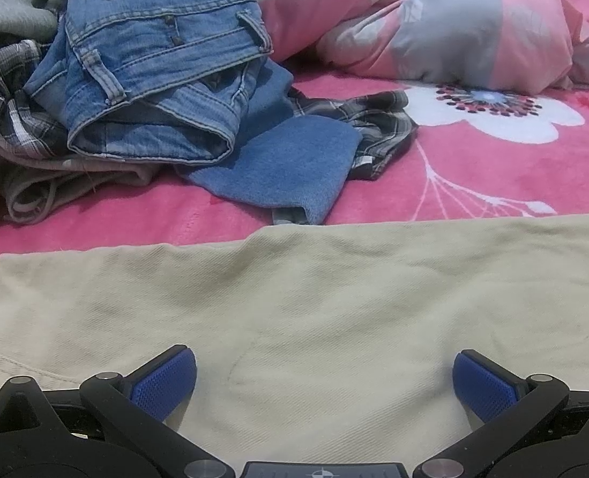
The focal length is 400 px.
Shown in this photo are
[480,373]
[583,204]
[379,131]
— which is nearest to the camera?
[480,373]

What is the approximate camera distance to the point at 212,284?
16.6 cm

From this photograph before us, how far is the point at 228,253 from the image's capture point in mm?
171

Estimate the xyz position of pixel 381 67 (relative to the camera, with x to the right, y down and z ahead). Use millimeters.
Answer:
(106, -218, 466)

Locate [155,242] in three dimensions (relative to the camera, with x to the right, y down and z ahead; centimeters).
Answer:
(-8.6, 0.1, 23.7)

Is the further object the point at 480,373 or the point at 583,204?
the point at 583,204

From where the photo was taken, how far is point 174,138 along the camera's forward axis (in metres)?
0.294

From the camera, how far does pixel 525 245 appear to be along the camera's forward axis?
171 mm

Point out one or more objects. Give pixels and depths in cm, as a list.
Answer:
- pink flowered blanket (563, 165): 27.7 cm
- checked shirt (366, 121): 35.8 cm

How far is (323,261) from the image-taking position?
173 mm

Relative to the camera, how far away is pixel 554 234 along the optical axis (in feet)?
0.566

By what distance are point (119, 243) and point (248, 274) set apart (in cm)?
11.8

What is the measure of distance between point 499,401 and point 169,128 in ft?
0.934

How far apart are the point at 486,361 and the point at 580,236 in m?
0.113

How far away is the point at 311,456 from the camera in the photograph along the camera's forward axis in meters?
0.108

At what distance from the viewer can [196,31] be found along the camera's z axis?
311 mm

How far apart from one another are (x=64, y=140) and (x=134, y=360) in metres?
0.216

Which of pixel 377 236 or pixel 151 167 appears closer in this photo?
pixel 377 236
